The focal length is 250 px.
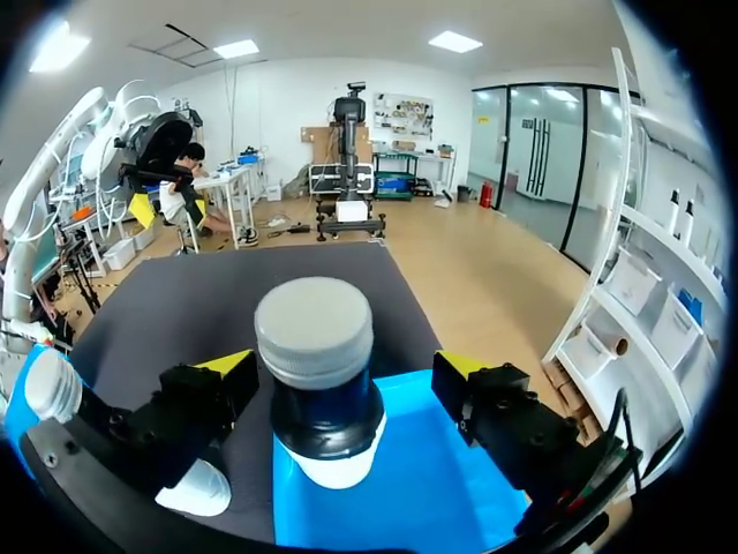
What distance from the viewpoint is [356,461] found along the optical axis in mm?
98

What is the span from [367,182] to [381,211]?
54.7 centimetres

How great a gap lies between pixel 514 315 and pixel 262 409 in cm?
174.0

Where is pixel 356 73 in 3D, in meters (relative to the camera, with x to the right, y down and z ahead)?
(0.033, -3.212, 3.040)

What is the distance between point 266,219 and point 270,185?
3.836 ft

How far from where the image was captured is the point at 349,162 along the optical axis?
7.131 ft

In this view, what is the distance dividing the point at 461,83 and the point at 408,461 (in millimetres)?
5104

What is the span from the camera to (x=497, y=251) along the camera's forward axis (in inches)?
89.50

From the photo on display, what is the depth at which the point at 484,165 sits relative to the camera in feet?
11.984

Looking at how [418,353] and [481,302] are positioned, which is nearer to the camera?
[418,353]

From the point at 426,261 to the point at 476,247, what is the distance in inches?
28.27

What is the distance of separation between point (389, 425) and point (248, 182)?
9.072ft

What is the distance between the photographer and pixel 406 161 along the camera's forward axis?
3.728 m

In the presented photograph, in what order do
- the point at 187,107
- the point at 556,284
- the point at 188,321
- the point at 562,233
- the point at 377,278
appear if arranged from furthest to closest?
the point at 187,107
the point at 562,233
the point at 556,284
the point at 377,278
the point at 188,321

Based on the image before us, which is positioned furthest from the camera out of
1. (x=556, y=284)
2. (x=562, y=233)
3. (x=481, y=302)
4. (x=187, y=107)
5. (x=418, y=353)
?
(x=187, y=107)

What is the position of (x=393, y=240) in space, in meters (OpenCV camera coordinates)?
(0.388, -0.289, 2.409)

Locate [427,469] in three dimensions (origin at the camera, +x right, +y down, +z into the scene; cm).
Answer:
(6.8, 18.9, 16.6)

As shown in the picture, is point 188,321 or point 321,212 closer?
point 188,321

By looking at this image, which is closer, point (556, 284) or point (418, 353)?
point (418, 353)

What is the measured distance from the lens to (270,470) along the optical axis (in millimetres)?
165

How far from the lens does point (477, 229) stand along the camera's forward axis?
2.763 metres

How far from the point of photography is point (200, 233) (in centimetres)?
238.8

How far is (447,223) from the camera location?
2.866 m
